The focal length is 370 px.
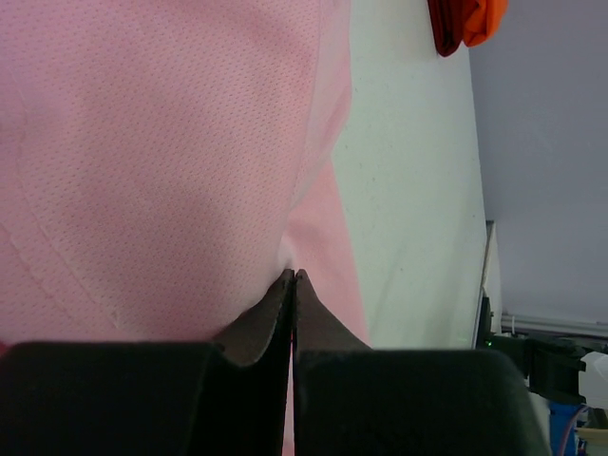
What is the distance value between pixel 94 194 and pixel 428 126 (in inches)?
13.01

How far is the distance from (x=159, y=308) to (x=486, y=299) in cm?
67.8

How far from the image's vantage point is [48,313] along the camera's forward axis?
0.08 metres

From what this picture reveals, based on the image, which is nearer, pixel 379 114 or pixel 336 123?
pixel 336 123

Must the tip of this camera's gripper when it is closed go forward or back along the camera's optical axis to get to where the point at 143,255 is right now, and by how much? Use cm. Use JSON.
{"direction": "back", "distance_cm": 5.3}

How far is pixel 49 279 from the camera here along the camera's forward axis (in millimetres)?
81

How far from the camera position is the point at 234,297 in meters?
0.11

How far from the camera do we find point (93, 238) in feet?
0.28

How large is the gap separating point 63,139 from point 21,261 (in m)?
0.03

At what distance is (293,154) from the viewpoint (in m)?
0.14

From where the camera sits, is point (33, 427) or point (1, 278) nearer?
point (33, 427)

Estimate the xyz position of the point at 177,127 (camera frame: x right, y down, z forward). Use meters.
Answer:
(-0.038, -0.029, 0.104)

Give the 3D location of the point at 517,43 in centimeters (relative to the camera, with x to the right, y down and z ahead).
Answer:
(31.7, -28.8, 56.1)

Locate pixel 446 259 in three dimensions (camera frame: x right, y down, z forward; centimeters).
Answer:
(15.4, 3.2, 41.8)

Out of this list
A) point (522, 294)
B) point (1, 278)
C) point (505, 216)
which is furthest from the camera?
point (522, 294)

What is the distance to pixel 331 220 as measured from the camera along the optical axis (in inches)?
6.96

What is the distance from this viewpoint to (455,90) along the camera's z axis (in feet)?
1.54

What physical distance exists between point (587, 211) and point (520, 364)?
33.8 cm

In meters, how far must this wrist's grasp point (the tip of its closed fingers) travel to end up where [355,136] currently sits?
0.11

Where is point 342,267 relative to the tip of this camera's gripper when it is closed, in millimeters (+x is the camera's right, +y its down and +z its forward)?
(24, -6, 36)

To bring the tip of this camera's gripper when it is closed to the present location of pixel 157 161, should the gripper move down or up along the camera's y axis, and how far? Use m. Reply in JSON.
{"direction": "up", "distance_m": 0.043}

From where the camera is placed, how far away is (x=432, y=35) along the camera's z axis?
0.37 metres

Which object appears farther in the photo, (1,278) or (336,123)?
(336,123)

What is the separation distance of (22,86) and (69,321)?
52mm

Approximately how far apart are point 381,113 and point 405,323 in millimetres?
158

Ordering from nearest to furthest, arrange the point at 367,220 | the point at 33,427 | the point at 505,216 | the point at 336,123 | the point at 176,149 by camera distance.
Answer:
the point at 33,427 < the point at 176,149 < the point at 336,123 < the point at 367,220 < the point at 505,216

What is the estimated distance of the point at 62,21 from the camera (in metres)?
0.08
